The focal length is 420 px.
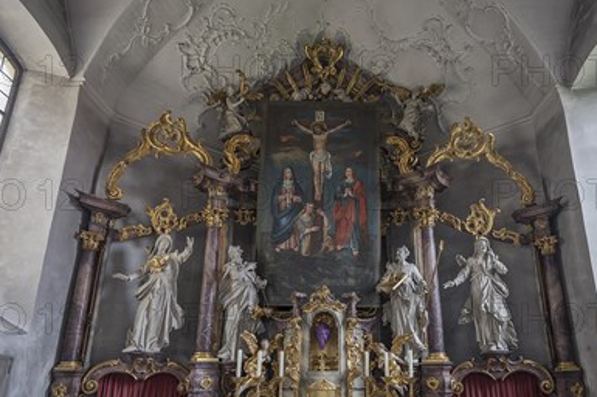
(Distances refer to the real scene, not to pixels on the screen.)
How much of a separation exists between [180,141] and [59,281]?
3018 mm

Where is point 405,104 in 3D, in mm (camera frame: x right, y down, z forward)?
(2234, -1905, 8728)

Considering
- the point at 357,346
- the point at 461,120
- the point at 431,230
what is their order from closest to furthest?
the point at 357,346, the point at 431,230, the point at 461,120

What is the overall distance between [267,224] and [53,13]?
4.88 metres

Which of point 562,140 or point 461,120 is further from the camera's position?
point 461,120

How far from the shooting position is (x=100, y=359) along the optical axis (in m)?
6.93

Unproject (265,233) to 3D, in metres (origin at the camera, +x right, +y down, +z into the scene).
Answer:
(-0.55, 0.64, 7.42)

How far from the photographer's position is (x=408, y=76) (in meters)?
9.19

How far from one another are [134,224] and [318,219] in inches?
134

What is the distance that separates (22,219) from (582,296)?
8500mm

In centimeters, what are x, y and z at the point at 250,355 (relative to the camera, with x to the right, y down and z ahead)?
(-75, 253, 660)

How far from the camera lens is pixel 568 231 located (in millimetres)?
6410

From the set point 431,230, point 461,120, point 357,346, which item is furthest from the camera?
point 461,120

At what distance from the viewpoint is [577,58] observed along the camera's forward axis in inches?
273

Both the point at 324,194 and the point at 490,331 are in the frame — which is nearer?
the point at 490,331

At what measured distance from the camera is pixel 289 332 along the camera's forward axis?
632 cm

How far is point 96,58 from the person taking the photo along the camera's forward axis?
7919mm

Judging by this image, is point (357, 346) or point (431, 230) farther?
point (431, 230)

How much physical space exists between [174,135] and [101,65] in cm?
180

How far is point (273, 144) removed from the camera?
26.7 feet

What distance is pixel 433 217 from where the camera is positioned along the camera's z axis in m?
7.31

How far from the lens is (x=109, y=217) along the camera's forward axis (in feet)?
24.7

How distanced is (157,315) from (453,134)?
5.92 meters
